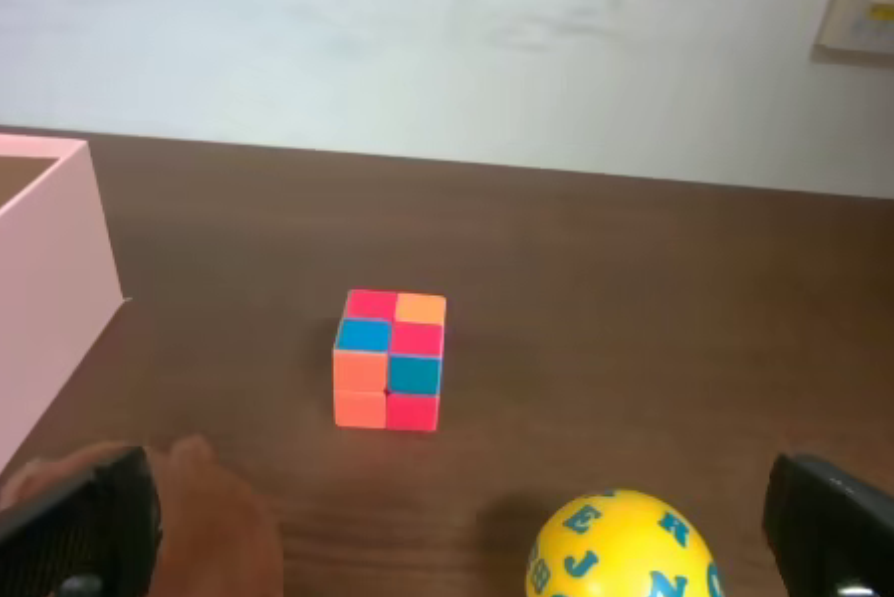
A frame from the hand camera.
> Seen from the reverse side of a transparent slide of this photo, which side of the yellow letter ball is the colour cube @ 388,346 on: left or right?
right
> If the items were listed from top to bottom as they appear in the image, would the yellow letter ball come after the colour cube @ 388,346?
yes
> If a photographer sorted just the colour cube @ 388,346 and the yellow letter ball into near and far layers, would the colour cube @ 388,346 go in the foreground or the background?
the background
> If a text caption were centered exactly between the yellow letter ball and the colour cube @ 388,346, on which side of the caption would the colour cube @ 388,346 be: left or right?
left
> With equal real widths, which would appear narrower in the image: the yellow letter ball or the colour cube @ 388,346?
the colour cube
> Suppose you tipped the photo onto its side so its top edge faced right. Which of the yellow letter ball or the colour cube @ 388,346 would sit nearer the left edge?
the yellow letter ball
